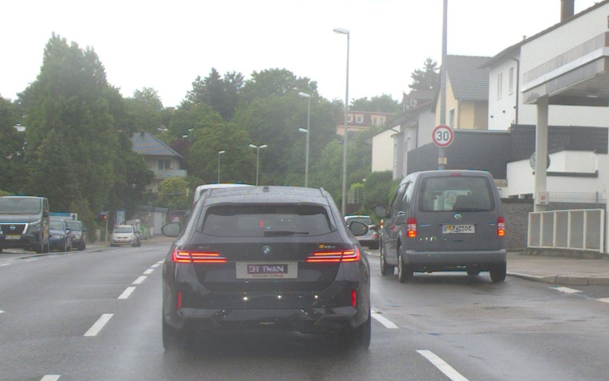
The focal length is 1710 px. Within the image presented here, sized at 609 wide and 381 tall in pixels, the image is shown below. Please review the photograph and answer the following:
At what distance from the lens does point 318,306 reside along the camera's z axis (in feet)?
46.8

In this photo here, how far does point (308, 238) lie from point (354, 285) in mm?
548

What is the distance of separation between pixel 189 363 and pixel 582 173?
146 ft

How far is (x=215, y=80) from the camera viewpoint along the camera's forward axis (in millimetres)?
14334

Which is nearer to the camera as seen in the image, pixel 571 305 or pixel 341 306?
pixel 341 306

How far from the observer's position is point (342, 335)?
47.1 ft

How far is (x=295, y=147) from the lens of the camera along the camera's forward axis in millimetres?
14335

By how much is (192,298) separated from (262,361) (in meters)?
0.79

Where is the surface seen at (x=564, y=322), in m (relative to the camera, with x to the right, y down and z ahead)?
(2.91, 1.47, 19.10)

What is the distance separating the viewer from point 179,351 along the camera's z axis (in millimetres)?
14367

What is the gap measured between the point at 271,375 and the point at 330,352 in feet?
1.82

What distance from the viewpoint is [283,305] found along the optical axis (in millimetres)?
14336

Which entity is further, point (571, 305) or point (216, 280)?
point (571, 305)

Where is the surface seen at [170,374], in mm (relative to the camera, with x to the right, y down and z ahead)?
(-1110, 1514, 14184)

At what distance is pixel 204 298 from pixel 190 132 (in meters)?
1.39

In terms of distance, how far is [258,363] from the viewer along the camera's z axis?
14400 mm

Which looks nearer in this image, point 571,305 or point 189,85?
point 189,85

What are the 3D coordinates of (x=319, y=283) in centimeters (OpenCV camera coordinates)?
(12, 78, 1442)

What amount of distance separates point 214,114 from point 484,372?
122 inches

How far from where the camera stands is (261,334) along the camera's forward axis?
47.2 ft

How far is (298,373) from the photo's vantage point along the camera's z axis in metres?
14.2
